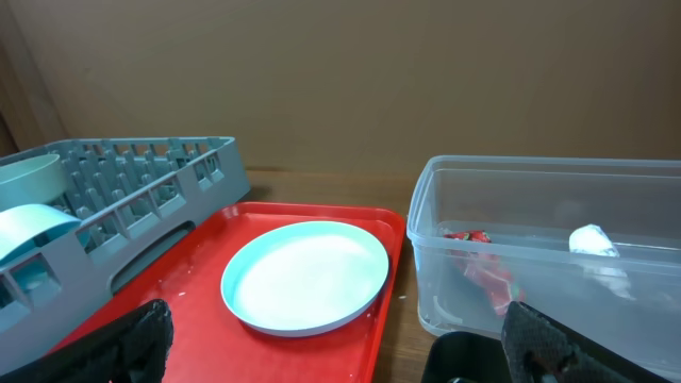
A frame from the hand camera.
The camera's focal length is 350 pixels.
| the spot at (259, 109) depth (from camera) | 67.3 cm. |
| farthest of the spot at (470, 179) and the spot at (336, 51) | The spot at (336, 51). |
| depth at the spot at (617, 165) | 34.9 cm. |
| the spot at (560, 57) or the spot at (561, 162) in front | The spot at (561, 162). |
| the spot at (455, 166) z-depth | 40.3 cm. |
